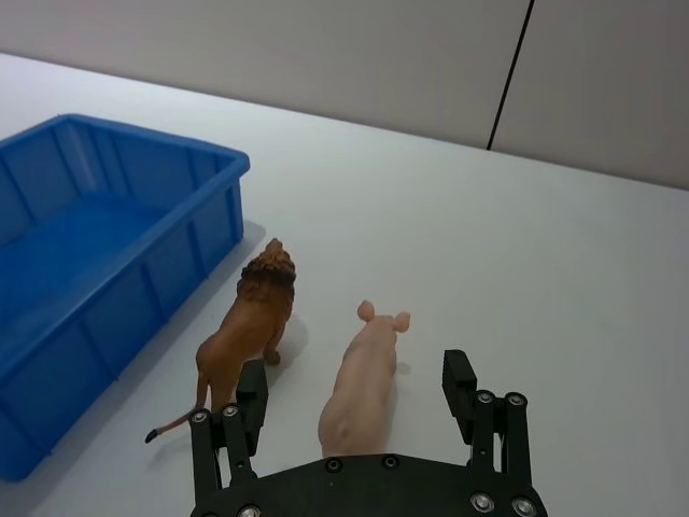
the spot at column 210, row 240 distance from lens: 30.8 centimetres
lens-to-lion near column 253, row 324 distance: 22.9 centimetres
front-most of the spot at column 487, row 206, the spot at column 378, row 420: The spot at column 378, row 420
the spot at column 519, row 264 vs the spot at column 463, row 452 nearer: The spot at column 463, row 452
